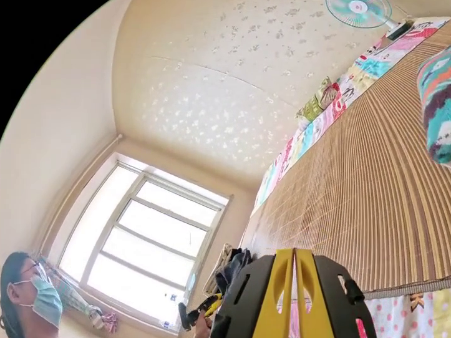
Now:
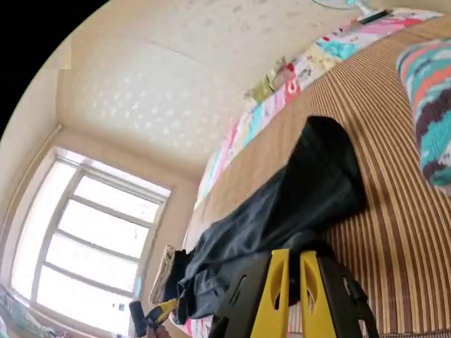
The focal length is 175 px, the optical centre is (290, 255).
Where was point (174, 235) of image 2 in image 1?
[231, 237]
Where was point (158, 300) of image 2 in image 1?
[212, 291]
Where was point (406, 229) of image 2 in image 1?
[427, 201]
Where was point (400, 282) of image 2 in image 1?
[424, 241]
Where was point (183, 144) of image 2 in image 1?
[241, 159]
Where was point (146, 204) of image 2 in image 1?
[205, 210]
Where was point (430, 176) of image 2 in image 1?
[434, 156]
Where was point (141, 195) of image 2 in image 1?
[202, 202]
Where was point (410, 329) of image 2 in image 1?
[434, 276]
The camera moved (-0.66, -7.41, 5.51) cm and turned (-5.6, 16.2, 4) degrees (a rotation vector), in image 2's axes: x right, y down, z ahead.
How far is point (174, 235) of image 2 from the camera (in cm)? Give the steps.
In image 1: (231, 237)
Lens distortion: too large to triangulate
Depth ≈ 146.8 cm
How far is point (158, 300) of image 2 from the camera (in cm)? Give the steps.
In image 1: (212, 291)
Lens distortion: too large to triangulate
Depth ≈ 76.9 cm
